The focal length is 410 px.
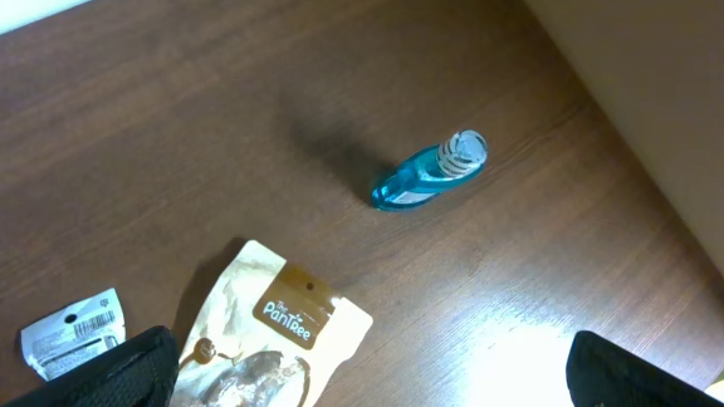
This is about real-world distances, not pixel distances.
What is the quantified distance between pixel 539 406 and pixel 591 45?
0.467m

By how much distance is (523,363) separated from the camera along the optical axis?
1.543 feet

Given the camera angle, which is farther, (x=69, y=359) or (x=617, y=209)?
(x=617, y=209)

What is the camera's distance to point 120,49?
0.449m

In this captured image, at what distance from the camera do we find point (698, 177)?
0.514 m

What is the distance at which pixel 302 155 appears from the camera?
0.466m

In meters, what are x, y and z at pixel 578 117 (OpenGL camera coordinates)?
(0.304, 0.121, -0.560)

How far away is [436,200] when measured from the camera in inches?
19.28

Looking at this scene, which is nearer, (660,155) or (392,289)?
(392,289)

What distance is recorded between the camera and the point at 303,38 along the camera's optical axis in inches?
19.55

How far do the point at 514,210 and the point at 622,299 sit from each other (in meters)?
0.185

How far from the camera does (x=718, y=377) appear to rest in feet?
1.711

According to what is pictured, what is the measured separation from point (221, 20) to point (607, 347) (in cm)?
51.5

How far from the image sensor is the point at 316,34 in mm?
502

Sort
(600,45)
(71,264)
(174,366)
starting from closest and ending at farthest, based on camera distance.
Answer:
(174,366)
(71,264)
(600,45)

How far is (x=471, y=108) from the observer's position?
1.727 feet

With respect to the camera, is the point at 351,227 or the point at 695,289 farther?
the point at 695,289

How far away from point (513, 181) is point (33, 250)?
20.78 inches

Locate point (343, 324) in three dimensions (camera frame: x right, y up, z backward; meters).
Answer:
(-0.018, -0.124, -0.420)

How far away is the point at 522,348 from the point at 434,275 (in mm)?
136

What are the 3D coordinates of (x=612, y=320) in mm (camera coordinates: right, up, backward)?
(318, -149, -506)

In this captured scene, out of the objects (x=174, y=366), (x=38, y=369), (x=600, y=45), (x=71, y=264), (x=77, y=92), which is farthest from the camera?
(x=600, y=45)

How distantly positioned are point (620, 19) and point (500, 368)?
1.474 feet
